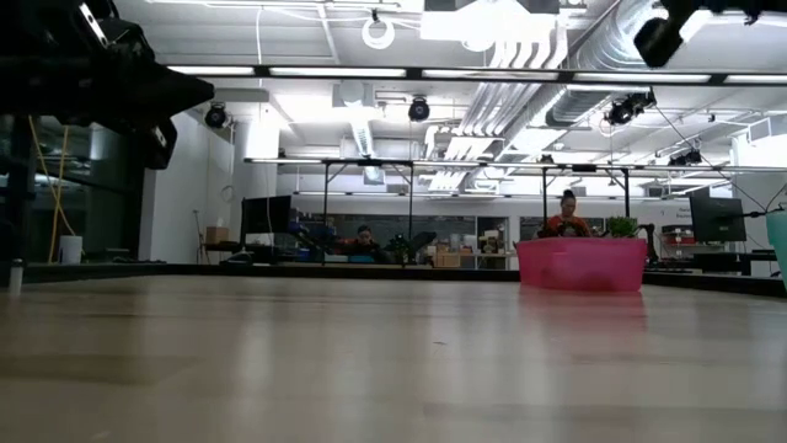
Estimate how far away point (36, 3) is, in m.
0.377
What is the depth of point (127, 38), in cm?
40.8
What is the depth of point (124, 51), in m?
0.368
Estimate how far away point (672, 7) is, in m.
0.403
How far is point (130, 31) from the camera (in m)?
0.409
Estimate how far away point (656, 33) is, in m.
0.442
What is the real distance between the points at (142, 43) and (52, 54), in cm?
8.2
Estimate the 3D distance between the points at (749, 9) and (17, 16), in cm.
69.8
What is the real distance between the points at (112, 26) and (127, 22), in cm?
1.4
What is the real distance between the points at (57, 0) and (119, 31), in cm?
9.6
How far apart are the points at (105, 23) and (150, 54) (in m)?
0.048
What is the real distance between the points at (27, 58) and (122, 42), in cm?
7.8
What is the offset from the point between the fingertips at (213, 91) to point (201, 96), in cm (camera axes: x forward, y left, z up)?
-0.6, 0.9, -0.7
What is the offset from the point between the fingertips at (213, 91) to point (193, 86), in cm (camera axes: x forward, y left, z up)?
-1.1, 1.4, 0.1
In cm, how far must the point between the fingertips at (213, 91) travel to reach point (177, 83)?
3.1
